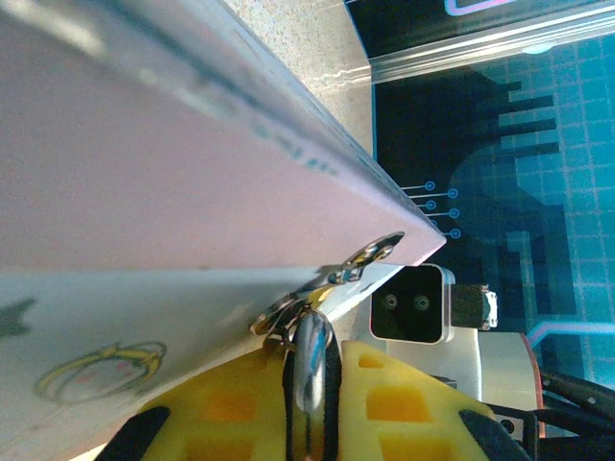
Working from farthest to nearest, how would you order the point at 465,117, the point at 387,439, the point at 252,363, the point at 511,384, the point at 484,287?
the point at 465,117 > the point at 511,384 > the point at 484,287 > the point at 252,363 > the point at 387,439

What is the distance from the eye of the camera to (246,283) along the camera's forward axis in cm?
6.9

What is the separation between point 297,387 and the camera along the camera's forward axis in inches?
2.50

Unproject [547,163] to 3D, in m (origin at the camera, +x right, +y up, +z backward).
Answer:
(0.409, 0.112, -0.629)

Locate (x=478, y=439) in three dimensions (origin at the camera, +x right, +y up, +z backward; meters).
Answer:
(0.026, -0.031, -0.056)

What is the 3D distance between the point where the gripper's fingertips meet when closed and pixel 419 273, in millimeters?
130

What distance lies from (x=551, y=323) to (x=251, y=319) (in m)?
0.649

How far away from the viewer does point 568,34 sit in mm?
634

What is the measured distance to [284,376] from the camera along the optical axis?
7.2 centimetres

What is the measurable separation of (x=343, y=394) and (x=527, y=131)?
724 mm

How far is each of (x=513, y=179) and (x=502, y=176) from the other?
1.9 centimetres

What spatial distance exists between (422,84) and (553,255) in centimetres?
40.0

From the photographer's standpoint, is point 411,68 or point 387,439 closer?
point 387,439

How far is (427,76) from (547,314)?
19.22 inches

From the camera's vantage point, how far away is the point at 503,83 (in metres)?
0.681

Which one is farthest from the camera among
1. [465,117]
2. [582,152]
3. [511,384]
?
[465,117]

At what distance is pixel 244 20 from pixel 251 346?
0.281 metres

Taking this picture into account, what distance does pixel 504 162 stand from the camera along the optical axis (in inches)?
25.84

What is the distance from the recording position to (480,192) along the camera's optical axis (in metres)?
0.663

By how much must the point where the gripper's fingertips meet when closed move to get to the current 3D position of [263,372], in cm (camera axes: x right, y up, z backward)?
(-1.0, 0.6, 1.6)

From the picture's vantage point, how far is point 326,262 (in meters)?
0.084

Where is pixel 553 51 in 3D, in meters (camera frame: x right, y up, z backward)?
(0.438, 0.314, -0.654)

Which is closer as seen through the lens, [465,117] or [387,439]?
[387,439]

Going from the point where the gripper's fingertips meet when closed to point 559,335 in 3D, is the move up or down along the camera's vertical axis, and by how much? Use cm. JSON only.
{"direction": "down", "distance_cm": 12.8}

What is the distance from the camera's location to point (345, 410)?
6.4 cm

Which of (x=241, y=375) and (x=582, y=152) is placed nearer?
(x=241, y=375)

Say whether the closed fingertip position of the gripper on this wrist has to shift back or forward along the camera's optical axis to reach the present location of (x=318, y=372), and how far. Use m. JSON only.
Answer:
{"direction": "back", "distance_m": 0.028}
